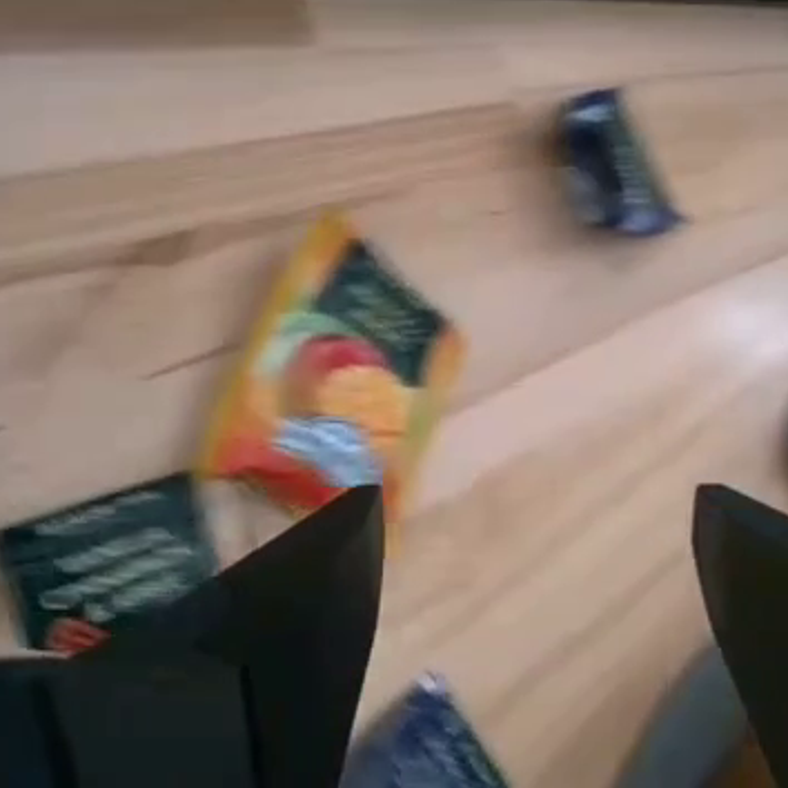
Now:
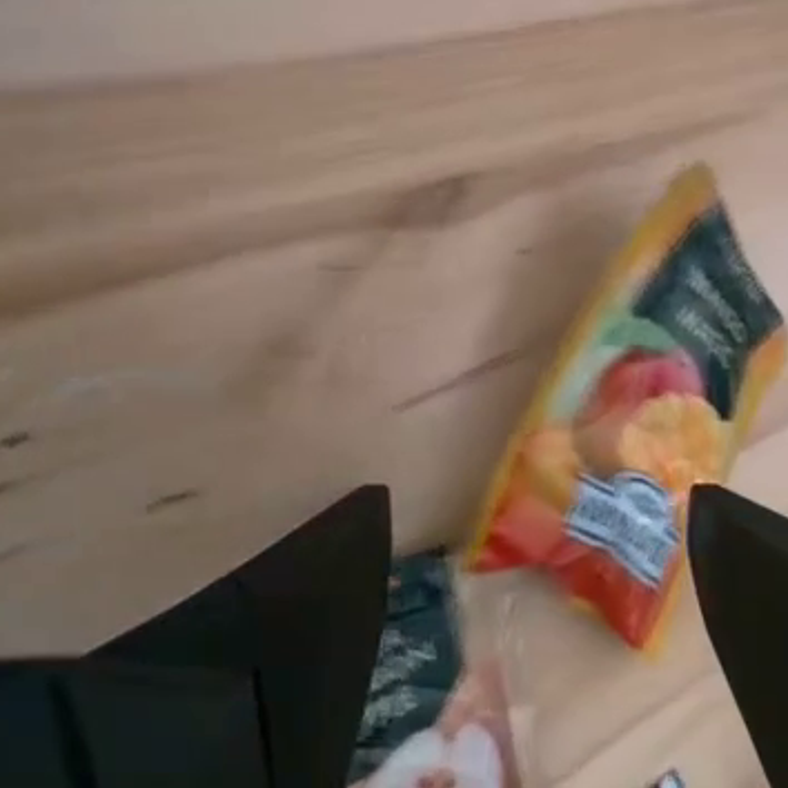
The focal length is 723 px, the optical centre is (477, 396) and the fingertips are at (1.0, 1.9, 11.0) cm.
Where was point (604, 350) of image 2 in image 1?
[292, 334]
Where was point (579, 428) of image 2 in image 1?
[280, 385]
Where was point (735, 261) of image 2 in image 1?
[389, 279]
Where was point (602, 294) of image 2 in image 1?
[284, 298]
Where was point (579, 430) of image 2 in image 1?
[280, 387]
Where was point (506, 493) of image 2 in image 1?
[227, 427]
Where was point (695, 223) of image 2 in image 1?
[345, 250]
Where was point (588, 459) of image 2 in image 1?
[290, 406]
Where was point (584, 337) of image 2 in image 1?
[273, 325]
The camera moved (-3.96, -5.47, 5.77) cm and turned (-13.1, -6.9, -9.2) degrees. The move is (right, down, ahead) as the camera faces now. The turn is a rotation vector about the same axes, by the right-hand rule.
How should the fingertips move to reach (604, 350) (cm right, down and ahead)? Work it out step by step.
Same point in image 1: (292, 334)
Lens distortion: small
Corrected for the turn = (292, 334) rotated by (13.1, 6.9, 9.2) degrees = (401, 142)
Disparity in y = 142 − 350 = -208 px
Pixels from centre = 142 − 396 = -254 px
Depth = (focal length × move down − pixels from centre × move ahead) ÷ disparity = (723 × (-5.47) − (-254) × 5.77) ÷ (-208) = (-3954.81 − (-1465.58)) ÷ (-208) = -2489.23 ÷ (-208) = 12.0 cm
Right of the camera = (x − centre x) × depth ÷ focal length = (604 − 477) × 12.0 ÷ 723 = 2.1 cm
Down from the camera = (y − centre y) × depth ÷ focal length = (350 − 396) × 12.0 ÷ 723 = -0.8 cm
From the fingertips = (right, down, depth) − fingertips = (2.1, -0.8, 12.0) − (1.0, 1.9, 11.0) = (1.1, -2.7, 1.0) cm
If I closed now, would that point be between the fingertips? no
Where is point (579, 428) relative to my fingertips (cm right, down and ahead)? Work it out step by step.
Same point in image 1: (280, 385)
Lens distortion: small
Corrected for the turn = (280, 385) rotated by (13.1, 6.9, 9.2) degrees = (384, 194)
Disparity in y = 194 − 428 = -234 px
Pixels from centre = 194 − 396 = -202 px
Depth = (focal length × move down − pixels from centre × move ahead) ÷ disparity = (723 × (-5.47) − (-202) × 5.77) ÷ (-234) = (-3954.81 − (-1165.54)) ÷ (-234) = -2789.27 ÷ (-234) = 11.9 cm
Right of the camera = (x − centre x) × depth ÷ focal length = (579 − 477) × 11.9 ÷ 723 = 1.7 cm
Down from the camera = (y − centre y) × depth ÷ focal length = (428 − 396) × 11.9 ÷ 723 = 0.5 cm
From the fingertips = (right, down, depth) − fingertips = (1.7, 0.5, 11.9) − (1.0, 1.9, 11.0) = (0.7, -1.4, 0.9) cm
If I closed now, would that point be between the fingertips? maybe
